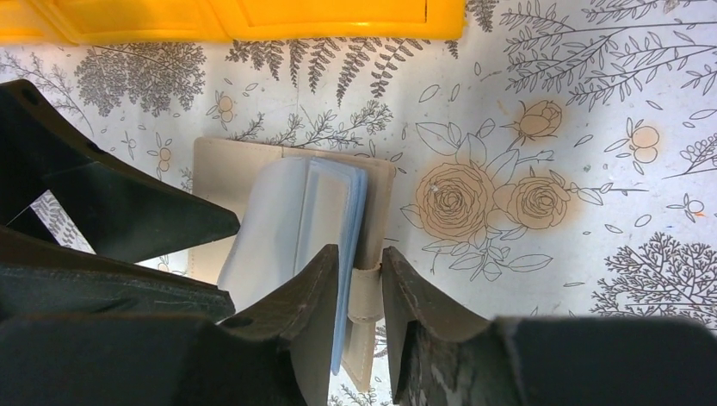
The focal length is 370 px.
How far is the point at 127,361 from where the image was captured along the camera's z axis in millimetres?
31

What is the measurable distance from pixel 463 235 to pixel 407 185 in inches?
1.56

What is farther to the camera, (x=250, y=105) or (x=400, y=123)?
(x=250, y=105)

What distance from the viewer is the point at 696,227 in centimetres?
16.0

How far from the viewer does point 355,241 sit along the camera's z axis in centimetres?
15.3

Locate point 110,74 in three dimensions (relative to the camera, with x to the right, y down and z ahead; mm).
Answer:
(-178, -92, 267)

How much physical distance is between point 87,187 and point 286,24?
12.5cm

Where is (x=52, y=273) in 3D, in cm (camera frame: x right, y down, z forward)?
(-9.9, 2.3, 12.0)

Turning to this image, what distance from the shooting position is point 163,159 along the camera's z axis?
0.846 ft

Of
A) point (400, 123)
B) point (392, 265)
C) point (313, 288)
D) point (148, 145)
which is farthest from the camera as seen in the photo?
point (148, 145)

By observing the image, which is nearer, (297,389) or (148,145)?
(297,389)

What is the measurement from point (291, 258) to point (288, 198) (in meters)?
0.03

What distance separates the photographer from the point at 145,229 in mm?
197

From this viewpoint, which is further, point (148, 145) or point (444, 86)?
point (148, 145)

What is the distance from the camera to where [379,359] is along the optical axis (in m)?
0.22

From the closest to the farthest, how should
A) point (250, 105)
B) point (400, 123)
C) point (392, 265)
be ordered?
point (392, 265), point (400, 123), point (250, 105)

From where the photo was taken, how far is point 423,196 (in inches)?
7.86

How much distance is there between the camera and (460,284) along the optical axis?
19.7 centimetres

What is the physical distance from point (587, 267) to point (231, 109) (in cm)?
21.8

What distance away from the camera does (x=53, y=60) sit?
11.25 inches

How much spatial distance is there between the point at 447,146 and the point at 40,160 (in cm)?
19.5

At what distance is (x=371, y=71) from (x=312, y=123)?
0.147ft

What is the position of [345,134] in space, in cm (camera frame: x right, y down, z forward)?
(-0.7, -3.8, 21.1)
